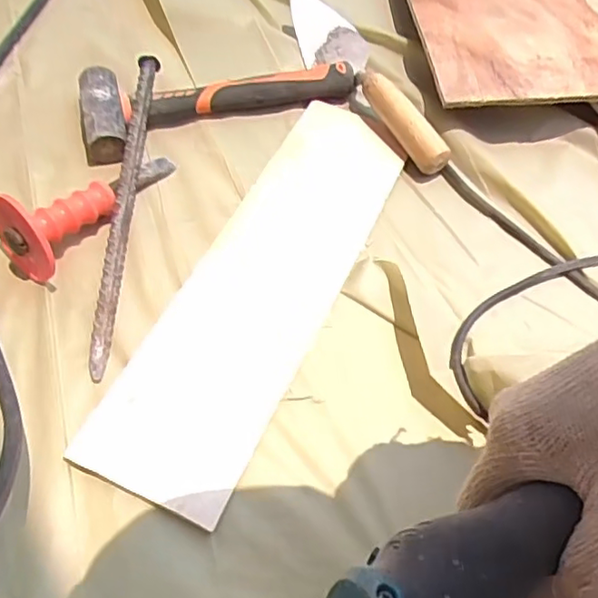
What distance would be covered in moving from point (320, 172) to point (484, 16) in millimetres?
260

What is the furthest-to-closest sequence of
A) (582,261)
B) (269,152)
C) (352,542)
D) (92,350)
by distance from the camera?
(269,152)
(582,261)
(92,350)
(352,542)

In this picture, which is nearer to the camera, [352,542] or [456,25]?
[352,542]

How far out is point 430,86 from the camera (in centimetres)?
65.3

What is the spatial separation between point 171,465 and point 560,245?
15.51 inches

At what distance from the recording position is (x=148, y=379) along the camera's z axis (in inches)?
18.87

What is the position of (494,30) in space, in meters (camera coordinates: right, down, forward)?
(0.206, -0.284, 0.653)

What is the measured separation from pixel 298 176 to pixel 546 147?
0.877ft

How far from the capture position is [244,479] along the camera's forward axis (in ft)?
1.471

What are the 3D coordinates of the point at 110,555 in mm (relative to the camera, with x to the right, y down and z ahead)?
(-127, 173, 416)

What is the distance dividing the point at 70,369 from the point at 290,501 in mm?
198

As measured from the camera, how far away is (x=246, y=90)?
60.4 cm

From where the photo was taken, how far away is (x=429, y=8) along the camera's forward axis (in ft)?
2.191

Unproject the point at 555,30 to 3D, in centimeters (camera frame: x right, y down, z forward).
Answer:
(27.7, -29.0, 66.7)

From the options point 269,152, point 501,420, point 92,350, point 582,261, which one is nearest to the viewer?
point 501,420

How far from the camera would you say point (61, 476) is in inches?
17.28

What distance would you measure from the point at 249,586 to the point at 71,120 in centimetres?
44.9

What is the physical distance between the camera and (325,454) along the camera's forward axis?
1.530 feet

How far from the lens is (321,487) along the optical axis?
45.4 cm

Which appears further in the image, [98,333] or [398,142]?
[398,142]

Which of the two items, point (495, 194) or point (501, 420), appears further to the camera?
point (495, 194)

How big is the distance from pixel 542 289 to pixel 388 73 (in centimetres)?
27.5

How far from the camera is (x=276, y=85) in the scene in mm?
611
